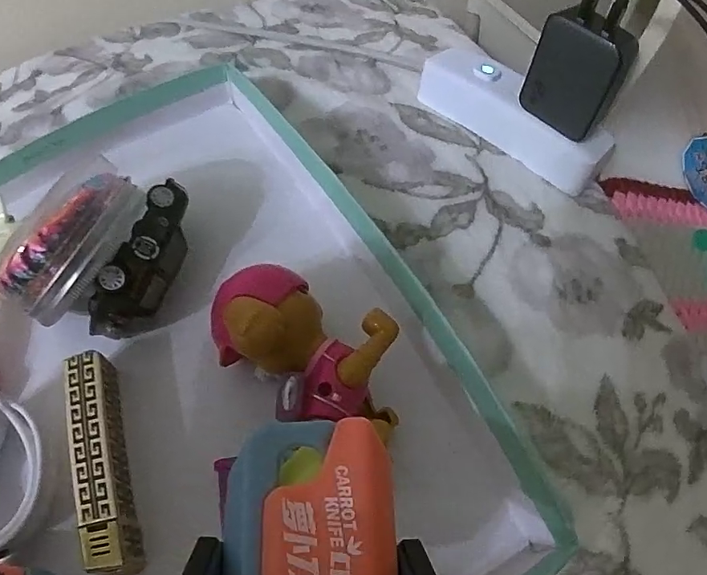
Q1. I need to know which is nearer the camera, pixel (463, 394) or pixel (692, 285). Answer in a sentence.
A1. Of pixel (692, 285) and pixel (463, 394), the one nearer the lens is pixel (463, 394).

Q2. Guess how far pixel (408, 169) is from the lens. Measure in cm. Answer in a sentence.
A2. Pixel (408, 169) is at a depth of 26.6 centimetres.

Q3. Pick the nearer of pixel (376, 195) and pixel (481, 431). Answer in a sentence.
A3. Of pixel (376, 195) and pixel (481, 431), nearest the camera position is pixel (481, 431).

Q4. Which one is deeper in the image, pixel (35, 380) or pixel (549, 561)? Answer in a sentence.
A4. Comparing how far pixel (549, 561) and pixel (35, 380) are from the camera, the farther is pixel (35, 380).

